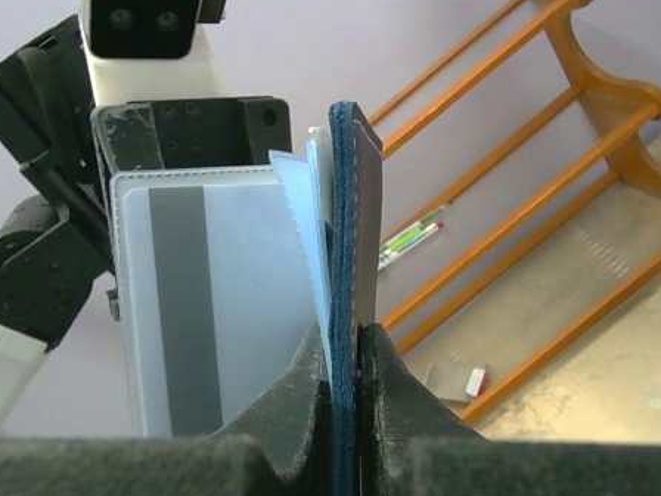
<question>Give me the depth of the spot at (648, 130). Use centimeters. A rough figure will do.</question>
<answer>80 cm</answer>
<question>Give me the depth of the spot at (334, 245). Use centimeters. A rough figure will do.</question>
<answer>11 cm</answer>
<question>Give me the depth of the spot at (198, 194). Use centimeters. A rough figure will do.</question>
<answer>16 cm</answer>
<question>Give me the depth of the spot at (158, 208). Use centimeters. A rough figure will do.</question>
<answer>16 cm</answer>
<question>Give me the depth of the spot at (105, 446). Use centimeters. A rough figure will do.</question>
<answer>3 cm</answer>
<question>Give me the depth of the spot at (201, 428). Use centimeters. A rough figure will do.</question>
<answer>16 cm</answer>
